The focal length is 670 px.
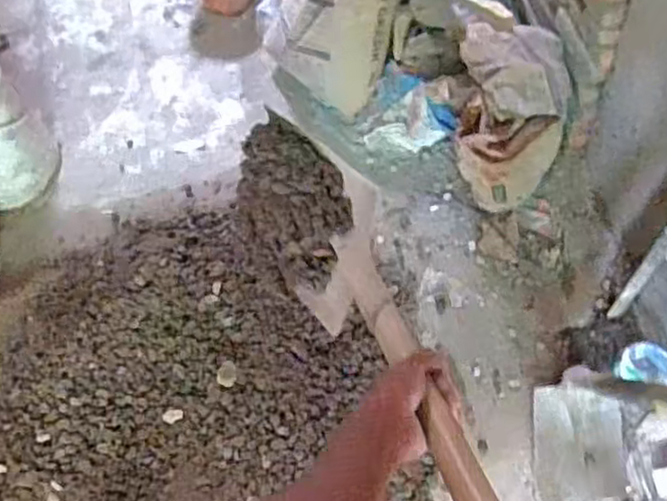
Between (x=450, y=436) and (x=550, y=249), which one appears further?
(x=550, y=249)

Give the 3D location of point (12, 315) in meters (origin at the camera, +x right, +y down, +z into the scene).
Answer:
(-0.733, 0.152, 1.545)

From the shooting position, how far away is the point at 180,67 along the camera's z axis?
6.084 ft

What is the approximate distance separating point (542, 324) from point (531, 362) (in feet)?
0.297

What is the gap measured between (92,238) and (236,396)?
58.6 cm

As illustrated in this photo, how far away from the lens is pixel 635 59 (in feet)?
3.889

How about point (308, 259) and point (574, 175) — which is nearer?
point (308, 259)

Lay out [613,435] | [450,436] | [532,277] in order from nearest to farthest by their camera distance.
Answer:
[450,436] < [613,435] < [532,277]

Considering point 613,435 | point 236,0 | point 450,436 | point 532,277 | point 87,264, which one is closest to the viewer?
point 450,436

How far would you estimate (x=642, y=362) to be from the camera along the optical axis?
1269mm

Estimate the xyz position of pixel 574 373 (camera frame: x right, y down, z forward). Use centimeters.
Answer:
(47.7, 24.4, 130.2)

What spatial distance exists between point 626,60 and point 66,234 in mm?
1299

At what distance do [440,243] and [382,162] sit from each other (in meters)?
0.260

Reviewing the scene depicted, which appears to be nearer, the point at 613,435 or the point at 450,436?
the point at 450,436

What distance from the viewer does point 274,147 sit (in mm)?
937

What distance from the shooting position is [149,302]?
1.442 metres

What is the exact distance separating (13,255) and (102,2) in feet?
2.668

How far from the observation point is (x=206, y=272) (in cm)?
143.0

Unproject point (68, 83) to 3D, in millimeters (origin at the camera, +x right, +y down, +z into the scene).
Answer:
(-715, -446, 1864)

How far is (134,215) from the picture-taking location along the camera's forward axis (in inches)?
65.59

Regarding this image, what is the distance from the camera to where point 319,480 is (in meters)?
1.260

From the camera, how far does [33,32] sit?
77.69 inches

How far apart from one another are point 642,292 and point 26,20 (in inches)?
70.92
